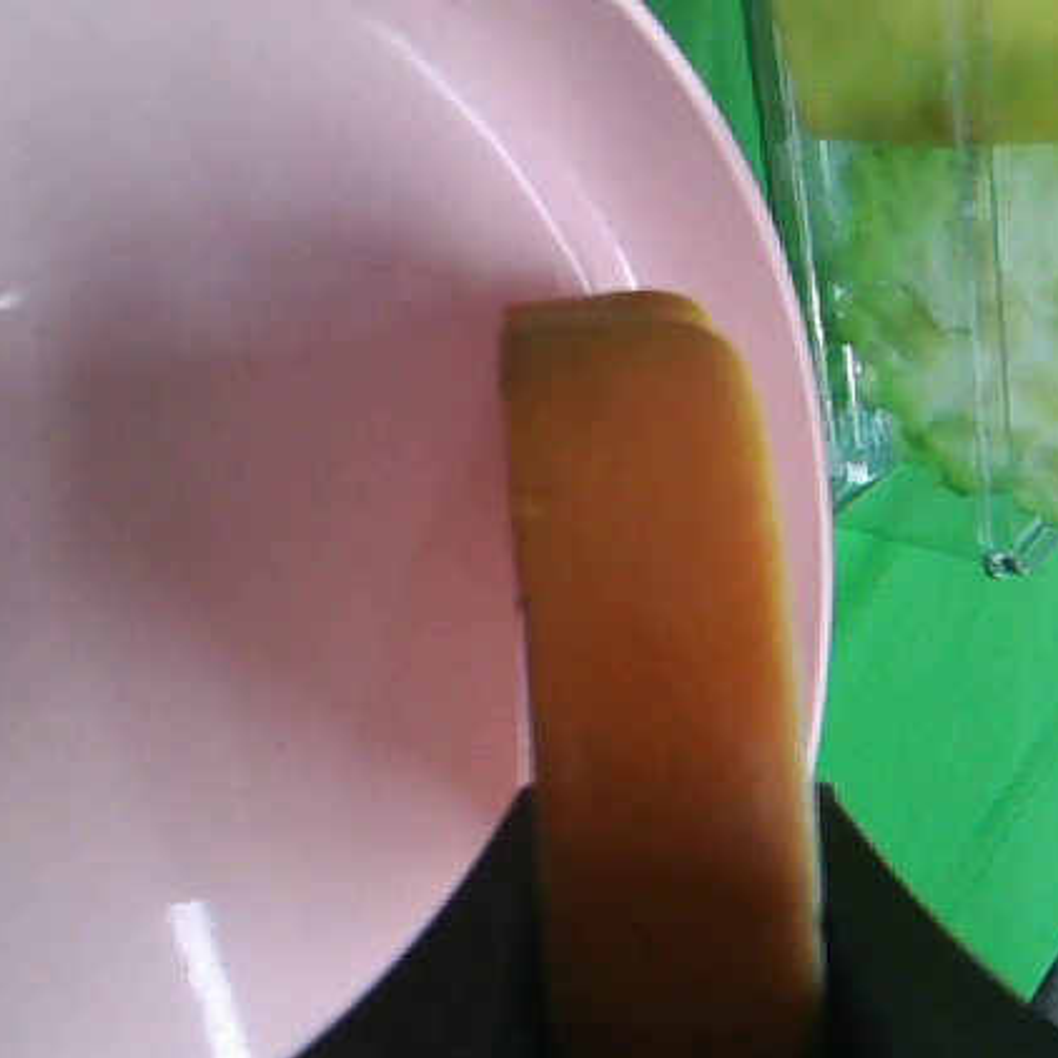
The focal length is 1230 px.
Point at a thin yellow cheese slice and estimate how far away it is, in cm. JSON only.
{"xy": [675, 796], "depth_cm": 8.2}
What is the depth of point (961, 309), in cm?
24.6
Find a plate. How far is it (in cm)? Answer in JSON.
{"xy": [201, 249], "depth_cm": 15.0}
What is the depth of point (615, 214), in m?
0.19
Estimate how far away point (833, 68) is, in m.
0.24
